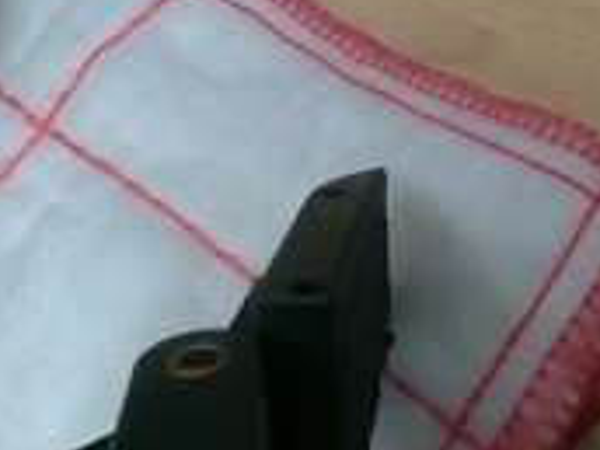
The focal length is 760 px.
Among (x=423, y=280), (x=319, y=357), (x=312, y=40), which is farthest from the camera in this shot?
(x=312, y=40)

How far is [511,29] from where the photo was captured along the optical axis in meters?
0.129

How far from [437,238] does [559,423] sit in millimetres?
29

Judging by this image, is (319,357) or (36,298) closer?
(319,357)

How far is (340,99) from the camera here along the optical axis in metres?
0.108

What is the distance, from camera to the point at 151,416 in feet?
0.204

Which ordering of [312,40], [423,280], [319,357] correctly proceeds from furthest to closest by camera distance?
[312,40]
[423,280]
[319,357]

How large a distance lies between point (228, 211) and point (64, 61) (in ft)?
0.131

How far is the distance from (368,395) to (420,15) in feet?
0.261

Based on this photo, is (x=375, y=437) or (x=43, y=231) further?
(x=43, y=231)

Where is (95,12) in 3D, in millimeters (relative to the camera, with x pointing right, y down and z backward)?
(-31, -33, -126)

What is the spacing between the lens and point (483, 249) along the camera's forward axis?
9.0cm

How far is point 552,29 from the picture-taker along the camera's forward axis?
0.127m

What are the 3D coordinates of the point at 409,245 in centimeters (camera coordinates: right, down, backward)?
(1.4, 0.3, -9.4)

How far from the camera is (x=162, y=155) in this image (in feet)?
0.356

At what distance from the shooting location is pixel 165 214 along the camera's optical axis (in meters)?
0.104

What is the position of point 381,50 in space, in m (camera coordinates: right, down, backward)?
(0.015, -0.031, -0.132)

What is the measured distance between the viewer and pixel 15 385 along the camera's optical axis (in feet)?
0.322

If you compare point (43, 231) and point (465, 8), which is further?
point (465, 8)

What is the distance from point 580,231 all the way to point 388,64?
0.054m

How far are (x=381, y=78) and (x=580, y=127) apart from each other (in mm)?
30

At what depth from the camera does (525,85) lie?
0.405ft

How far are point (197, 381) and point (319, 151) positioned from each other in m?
0.046
